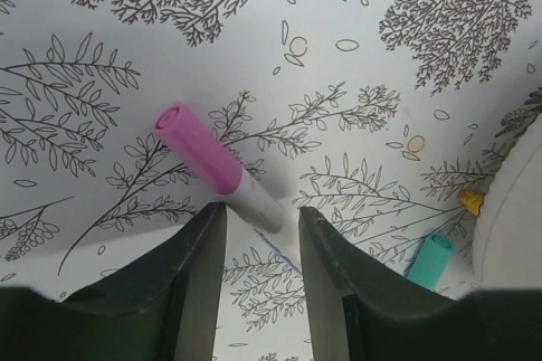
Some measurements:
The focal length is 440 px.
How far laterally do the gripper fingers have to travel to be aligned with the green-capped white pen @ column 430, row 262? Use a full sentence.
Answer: Centering the tool tip on the green-capped white pen @ column 430, row 262 calls for a sideways translation of 0.074 m right.
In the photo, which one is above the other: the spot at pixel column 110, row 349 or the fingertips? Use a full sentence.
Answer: The fingertips appear above the spot at pixel column 110, row 349 in the photo.
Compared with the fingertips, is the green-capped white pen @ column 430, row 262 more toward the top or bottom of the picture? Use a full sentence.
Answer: The green-capped white pen @ column 430, row 262 is closer to the bottom edge than the fingertips.
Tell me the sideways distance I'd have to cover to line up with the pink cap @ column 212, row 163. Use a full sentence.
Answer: Seen from the wrist camera, the pink cap @ column 212, row 163 is offset from the fingertips by 0.015 m left.
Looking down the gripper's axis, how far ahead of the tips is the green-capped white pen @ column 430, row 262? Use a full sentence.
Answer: The gripper's remaining advance to be level with the green-capped white pen @ column 430, row 262 is 0.008 m.
